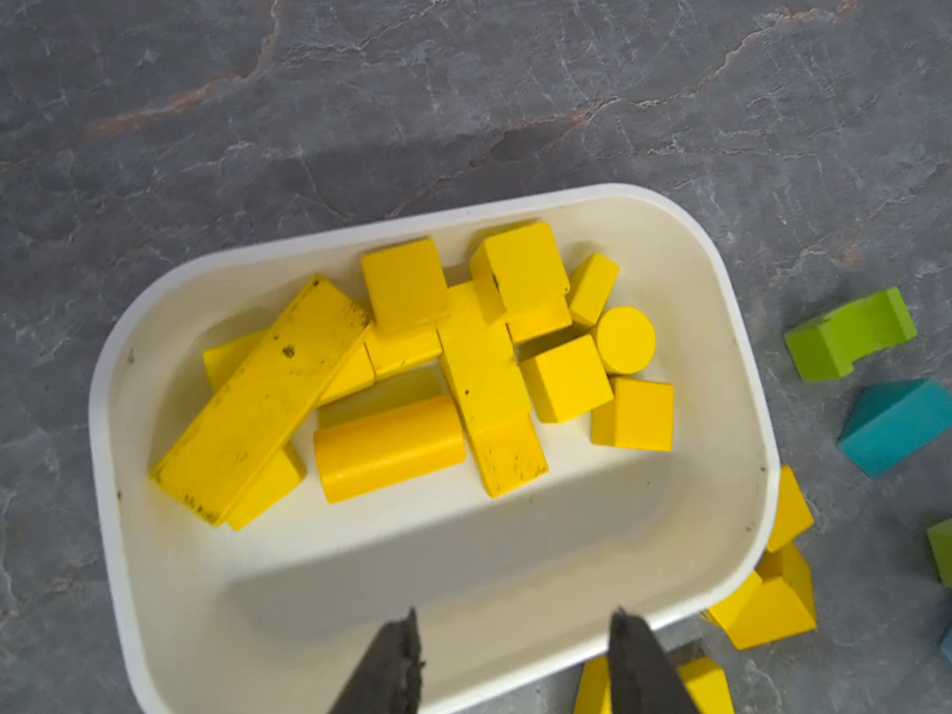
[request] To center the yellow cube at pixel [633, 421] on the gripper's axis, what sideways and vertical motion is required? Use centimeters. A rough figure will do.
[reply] right 6 cm / down 7 cm
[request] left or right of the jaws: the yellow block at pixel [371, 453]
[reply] left
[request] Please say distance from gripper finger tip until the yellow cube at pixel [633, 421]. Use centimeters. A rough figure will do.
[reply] about 18 cm
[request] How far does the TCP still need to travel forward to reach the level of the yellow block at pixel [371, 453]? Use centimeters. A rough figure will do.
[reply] about 13 cm
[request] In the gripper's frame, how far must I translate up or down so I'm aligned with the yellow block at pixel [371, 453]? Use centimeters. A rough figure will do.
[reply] down 6 cm
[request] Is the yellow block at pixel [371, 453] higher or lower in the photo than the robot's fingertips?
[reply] higher
